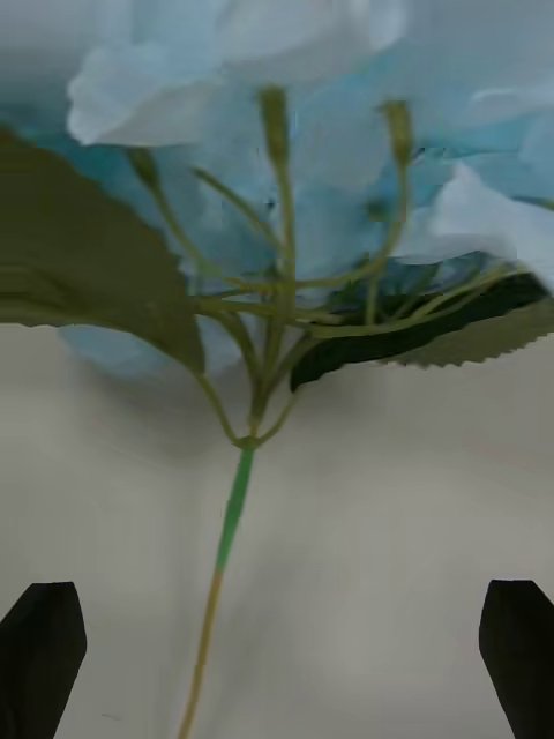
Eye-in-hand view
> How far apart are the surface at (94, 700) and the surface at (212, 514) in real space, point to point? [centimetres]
8.6
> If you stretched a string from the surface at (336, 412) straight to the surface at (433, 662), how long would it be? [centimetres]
9.7
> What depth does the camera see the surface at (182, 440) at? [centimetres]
16.7
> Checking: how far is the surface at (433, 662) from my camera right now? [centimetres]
16.2
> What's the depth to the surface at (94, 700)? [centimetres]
17.1
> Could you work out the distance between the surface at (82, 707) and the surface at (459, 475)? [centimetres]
16.7
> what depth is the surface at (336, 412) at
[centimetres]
16.3
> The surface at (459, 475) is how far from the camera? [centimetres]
16.0
